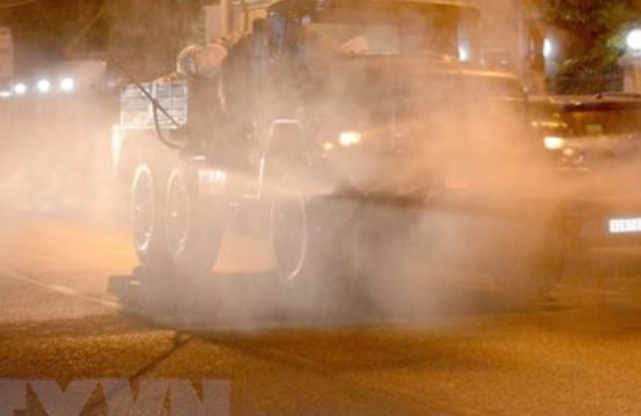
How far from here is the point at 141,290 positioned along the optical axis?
14009 mm

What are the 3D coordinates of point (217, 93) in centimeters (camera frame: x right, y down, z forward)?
(-107, -119, 1516)

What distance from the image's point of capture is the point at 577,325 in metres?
11.3

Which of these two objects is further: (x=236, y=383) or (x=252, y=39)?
(x=252, y=39)

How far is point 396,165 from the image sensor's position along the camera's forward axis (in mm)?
12808

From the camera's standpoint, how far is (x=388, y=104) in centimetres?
1301

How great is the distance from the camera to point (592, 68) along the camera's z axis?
25.0 metres

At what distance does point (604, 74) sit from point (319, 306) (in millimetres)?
11575

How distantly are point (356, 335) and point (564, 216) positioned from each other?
3.55 metres

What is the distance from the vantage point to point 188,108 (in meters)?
15.5

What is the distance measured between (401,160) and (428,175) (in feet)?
0.92

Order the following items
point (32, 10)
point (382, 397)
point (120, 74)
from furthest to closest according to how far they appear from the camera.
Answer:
point (32, 10)
point (120, 74)
point (382, 397)

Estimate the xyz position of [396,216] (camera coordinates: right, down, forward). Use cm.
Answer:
(68, 8, 1307)

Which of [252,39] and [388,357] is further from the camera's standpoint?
[252,39]

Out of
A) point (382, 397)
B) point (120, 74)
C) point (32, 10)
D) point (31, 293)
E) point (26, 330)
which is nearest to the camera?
point (382, 397)

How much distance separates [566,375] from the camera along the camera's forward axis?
912cm

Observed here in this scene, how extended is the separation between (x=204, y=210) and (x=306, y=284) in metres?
2.48

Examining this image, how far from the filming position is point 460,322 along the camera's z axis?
1144 cm

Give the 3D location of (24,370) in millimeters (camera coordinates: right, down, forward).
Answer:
(-1921, 1056, 9574)

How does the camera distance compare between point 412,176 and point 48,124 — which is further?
point 48,124

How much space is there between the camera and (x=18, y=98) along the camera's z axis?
39.9 m

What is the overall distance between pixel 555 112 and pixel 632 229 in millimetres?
1433

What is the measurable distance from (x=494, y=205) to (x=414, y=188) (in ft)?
2.37
